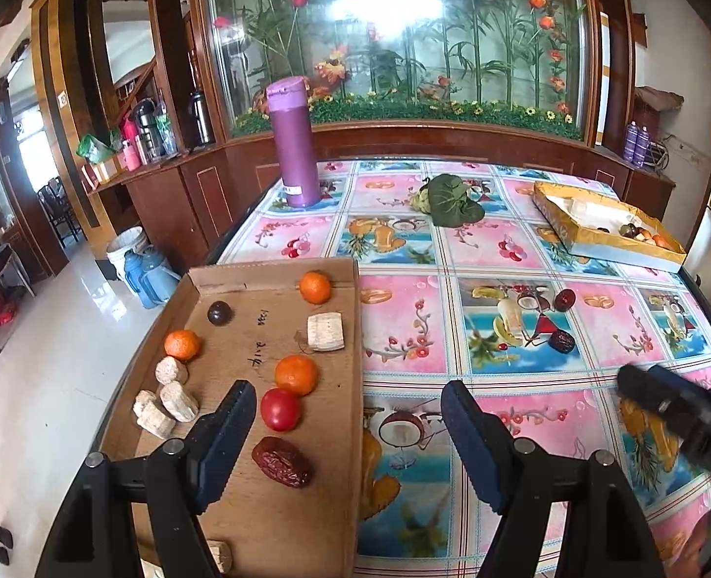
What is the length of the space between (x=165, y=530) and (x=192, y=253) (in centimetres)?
169.8

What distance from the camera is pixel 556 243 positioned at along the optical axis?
37.4 cm

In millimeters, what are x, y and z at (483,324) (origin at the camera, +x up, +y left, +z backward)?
(-34, -125, -275)

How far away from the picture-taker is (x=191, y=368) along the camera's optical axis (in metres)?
0.253

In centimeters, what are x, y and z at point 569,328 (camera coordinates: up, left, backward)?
(-3.8, -22.6, -25.7)

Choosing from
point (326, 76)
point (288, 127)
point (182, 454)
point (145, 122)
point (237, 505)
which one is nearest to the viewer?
point (182, 454)

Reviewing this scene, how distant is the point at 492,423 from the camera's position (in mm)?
80

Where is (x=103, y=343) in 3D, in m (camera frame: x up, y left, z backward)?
(-0.299, 1.483, -1.296)

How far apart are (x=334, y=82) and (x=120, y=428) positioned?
1366 mm

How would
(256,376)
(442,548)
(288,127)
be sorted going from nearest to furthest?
(442,548) < (256,376) < (288,127)

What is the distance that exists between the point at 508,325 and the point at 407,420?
0.467 feet

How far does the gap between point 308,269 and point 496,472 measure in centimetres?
27.4

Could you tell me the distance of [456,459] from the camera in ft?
0.595

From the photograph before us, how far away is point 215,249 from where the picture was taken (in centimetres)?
41.2

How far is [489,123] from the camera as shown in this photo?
3.617ft

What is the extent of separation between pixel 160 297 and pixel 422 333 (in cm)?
159.6

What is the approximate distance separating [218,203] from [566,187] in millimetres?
1456

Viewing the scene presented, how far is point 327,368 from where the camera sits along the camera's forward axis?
248mm

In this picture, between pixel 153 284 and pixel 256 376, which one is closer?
pixel 256 376

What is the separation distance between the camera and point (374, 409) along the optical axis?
220 millimetres

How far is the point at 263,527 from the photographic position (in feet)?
0.487

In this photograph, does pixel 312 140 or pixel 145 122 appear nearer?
pixel 312 140
